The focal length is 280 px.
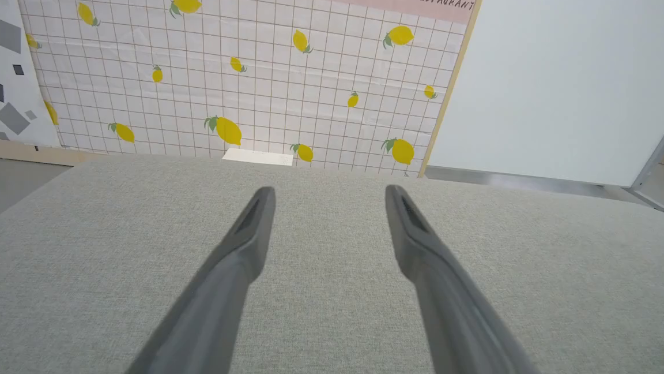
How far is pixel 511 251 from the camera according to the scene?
33.5 centimetres

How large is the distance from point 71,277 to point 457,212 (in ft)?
1.408

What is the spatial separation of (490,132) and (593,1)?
0.525 metres

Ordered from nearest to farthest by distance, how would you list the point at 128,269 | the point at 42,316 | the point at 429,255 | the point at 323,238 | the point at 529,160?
the point at 429,255
the point at 42,316
the point at 128,269
the point at 323,238
the point at 529,160

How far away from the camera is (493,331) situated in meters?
0.069

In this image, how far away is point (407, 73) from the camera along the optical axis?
84.7cm

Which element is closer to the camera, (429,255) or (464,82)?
(429,255)

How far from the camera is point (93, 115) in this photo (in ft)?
2.789

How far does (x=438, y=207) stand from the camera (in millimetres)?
401

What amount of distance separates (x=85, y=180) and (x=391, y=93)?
0.783 m

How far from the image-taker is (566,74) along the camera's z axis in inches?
40.74

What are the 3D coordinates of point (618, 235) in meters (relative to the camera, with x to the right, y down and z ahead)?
(0.409, 0.070, 0.407)

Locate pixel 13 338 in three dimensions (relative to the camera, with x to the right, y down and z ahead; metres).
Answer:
(-0.223, 0.108, 0.178)

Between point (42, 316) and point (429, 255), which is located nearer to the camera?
point (429, 255)

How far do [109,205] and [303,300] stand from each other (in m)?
0.259

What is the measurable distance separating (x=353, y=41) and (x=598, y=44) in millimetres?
913

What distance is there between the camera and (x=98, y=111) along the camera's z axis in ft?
2.772

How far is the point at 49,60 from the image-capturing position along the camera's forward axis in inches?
29.43

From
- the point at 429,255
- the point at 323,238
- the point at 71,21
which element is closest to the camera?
the point at 429,255

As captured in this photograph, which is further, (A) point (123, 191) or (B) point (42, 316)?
(A) point (123, 191)

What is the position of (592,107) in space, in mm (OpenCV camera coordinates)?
(1028, -312, 1111)

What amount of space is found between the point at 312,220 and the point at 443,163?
1008 millimetres

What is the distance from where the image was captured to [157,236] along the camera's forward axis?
11.02 inches
